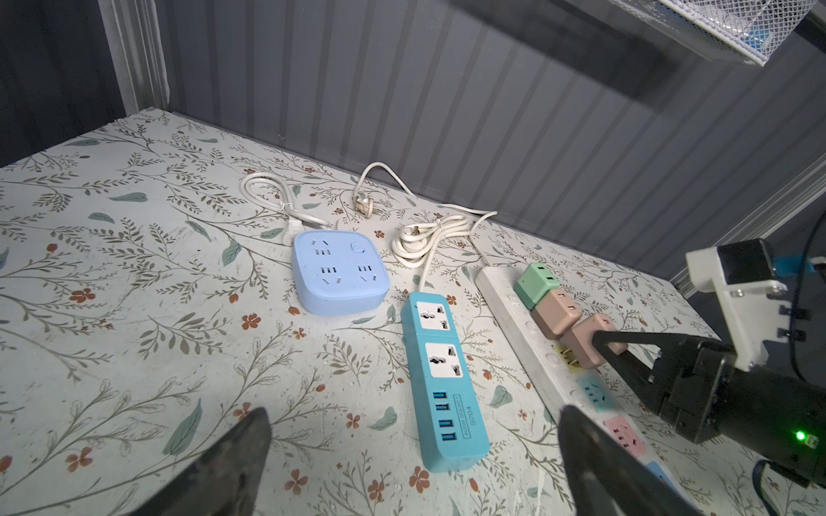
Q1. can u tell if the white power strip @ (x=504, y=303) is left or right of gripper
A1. Going by the photo, right.

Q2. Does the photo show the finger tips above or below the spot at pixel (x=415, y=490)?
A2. In the photo, the finger tips are above the spot at pixel (x=415, y=490).

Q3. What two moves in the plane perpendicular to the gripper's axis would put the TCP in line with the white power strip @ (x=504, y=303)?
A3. Move the gripper 4.9 inches to the right and 5.2 inches down.

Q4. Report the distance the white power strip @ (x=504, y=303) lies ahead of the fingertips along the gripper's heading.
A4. Approx. 9.9 inches.

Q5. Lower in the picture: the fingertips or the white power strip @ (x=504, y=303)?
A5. The fingertips are lower in the picture.

